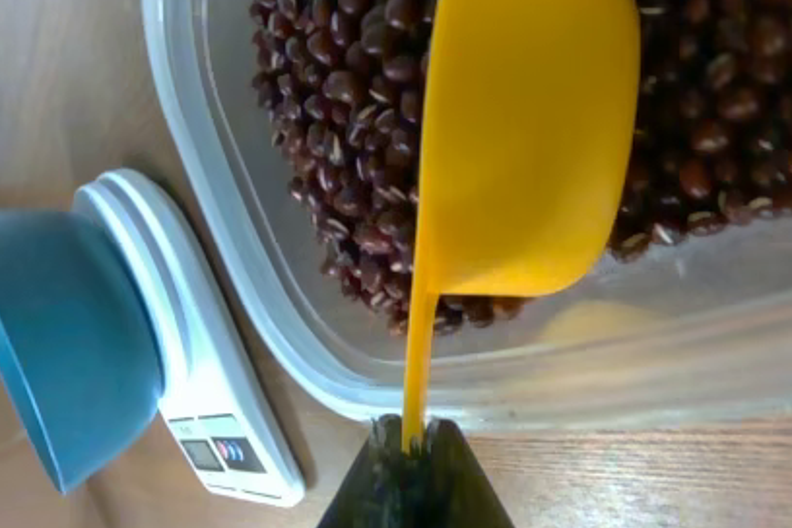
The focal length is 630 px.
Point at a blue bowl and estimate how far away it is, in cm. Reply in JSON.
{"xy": [39, 264], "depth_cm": 31.1}
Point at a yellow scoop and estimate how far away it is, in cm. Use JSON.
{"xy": [532, 76], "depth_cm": 9.3}
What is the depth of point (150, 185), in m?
0.363
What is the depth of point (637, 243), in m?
0.119
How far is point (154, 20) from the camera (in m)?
0.142
